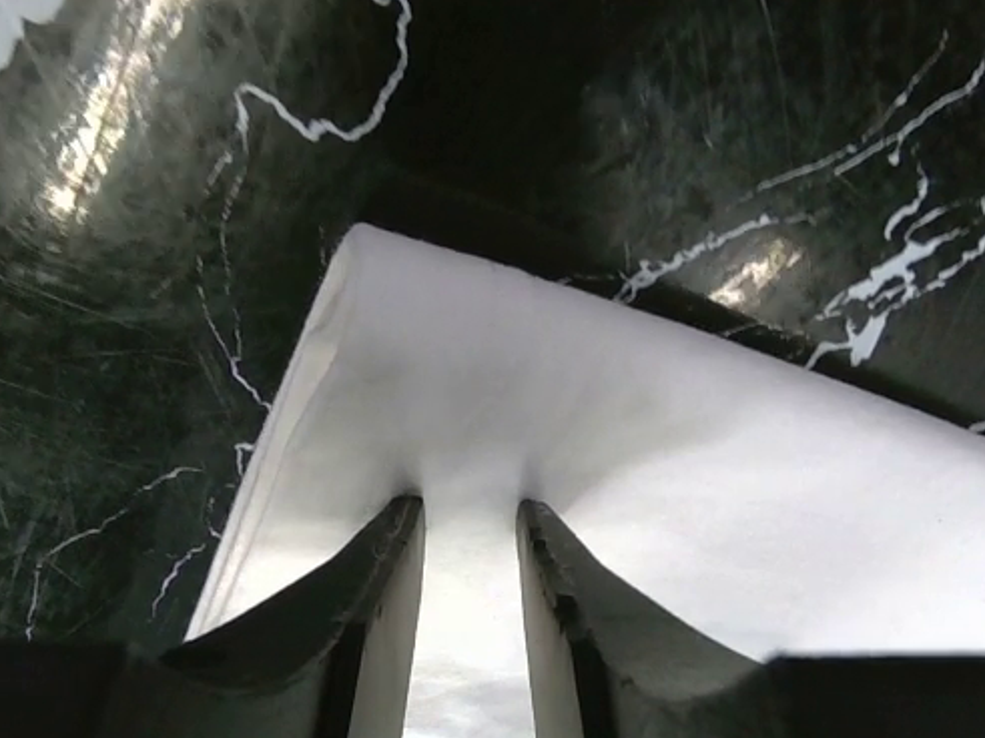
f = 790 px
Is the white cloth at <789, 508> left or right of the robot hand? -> right
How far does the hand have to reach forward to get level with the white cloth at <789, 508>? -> 0.8 centimetres
